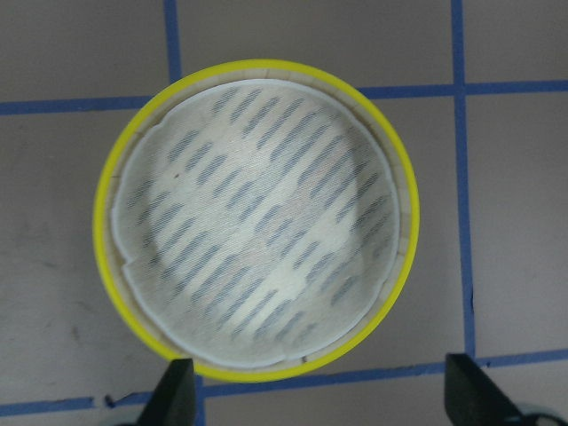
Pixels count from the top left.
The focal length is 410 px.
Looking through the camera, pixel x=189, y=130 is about 31.4 centimetres away.
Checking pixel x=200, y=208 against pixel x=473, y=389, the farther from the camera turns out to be pixel x=200, y=208.
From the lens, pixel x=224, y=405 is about 34.7 centimetres away.
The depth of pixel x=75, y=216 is 32.8 centimetres.
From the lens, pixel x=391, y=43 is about 34.2 centimetres away.
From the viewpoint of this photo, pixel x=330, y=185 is 33.1 centimetres away.
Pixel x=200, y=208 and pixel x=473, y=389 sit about 24.0 centimetres from each other.
